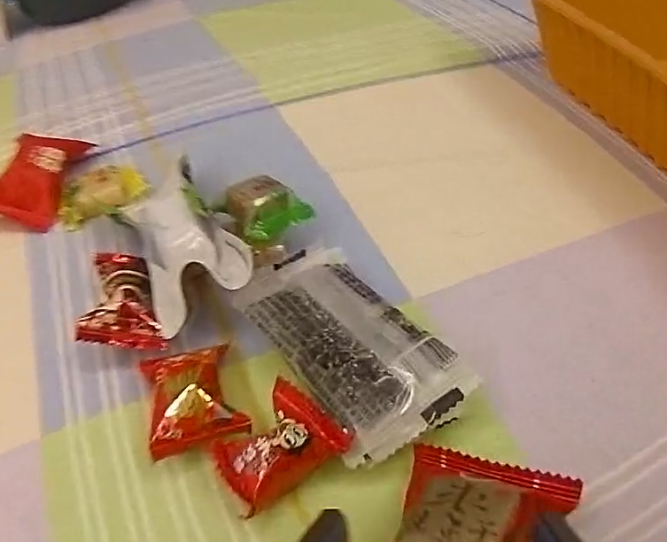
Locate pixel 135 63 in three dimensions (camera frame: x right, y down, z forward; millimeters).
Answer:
(-140, -146, 434)

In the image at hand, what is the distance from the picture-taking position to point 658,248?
27.2cm

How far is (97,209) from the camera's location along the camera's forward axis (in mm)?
302

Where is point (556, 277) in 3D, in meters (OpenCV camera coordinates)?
(0.090, 0.002, 0.259)

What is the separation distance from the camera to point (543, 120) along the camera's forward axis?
0.36 metres

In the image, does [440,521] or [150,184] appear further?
[150,184]

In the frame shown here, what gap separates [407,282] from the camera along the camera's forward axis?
261 mm

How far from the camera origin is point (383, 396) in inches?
7.71

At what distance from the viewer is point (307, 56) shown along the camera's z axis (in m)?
0.42

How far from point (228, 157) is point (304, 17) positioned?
0.652 feet

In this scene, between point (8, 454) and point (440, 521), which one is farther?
point (8, 454)

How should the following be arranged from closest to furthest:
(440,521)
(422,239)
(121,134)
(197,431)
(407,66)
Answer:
1. (440,521)
2. (197,431)
3. (422,239)
4. (121,134)
5. (407,66)

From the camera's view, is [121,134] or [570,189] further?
[121,134]

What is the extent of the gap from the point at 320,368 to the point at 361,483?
3.8 centimetres

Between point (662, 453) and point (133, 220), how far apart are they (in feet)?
0.74

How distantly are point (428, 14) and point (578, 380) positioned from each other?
35.2 centimetres

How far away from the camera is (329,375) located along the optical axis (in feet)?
0.67

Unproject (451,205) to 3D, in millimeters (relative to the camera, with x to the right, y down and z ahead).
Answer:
(53, -30, 297)

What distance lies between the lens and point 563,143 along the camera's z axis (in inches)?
13.33

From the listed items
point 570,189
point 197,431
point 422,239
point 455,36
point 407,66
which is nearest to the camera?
point 197,431

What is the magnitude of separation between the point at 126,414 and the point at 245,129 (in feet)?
0.60

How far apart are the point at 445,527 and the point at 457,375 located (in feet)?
0.19

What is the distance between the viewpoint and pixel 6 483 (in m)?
0.20
